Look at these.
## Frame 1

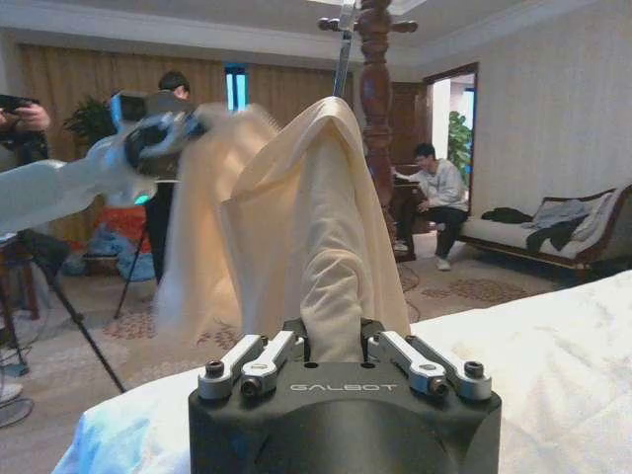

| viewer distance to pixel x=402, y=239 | 4087 millimeters |
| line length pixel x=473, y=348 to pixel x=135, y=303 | 2694 millimeters |
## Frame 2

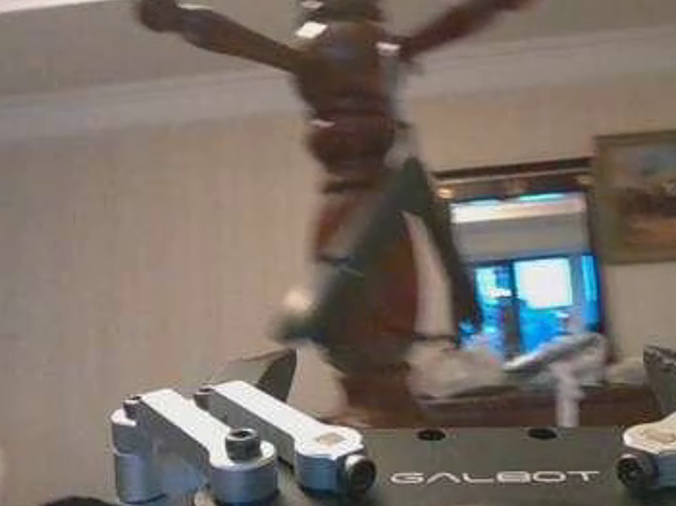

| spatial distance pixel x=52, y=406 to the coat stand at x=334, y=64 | 3756 millimeters |
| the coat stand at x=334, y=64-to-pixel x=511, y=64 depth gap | 3043 millimeters |
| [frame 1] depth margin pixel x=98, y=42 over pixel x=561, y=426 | 3240 millimeters |
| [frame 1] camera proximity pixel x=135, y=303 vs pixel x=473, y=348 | Pixel x=473, y=348 |
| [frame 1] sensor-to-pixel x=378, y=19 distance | 953 millimeters |
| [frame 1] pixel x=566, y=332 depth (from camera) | 843 millimeters |
